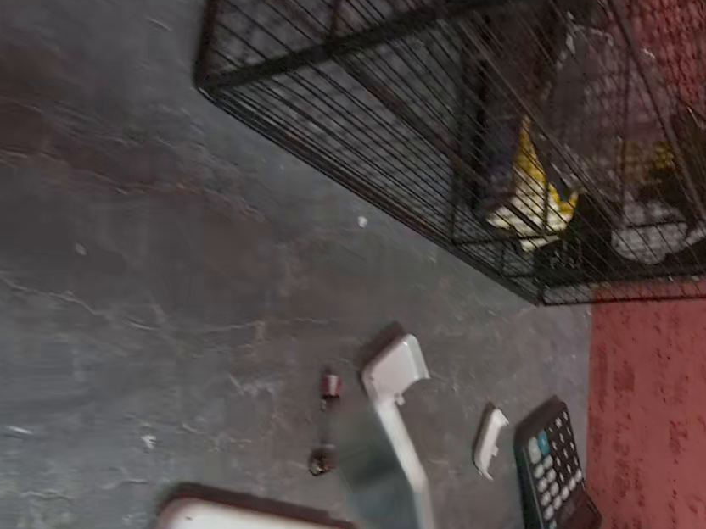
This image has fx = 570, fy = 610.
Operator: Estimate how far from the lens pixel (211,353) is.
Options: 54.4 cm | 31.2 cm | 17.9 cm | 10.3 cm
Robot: 31.2 cm
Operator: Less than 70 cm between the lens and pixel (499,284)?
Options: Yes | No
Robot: Yes
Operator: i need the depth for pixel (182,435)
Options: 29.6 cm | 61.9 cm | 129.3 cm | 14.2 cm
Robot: 29.6 cm
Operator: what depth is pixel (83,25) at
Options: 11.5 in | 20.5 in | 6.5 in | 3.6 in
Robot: 11.5 in
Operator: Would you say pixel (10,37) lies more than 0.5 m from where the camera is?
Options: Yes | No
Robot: No
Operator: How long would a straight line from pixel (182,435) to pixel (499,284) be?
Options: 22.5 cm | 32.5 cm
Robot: 32.5 cm
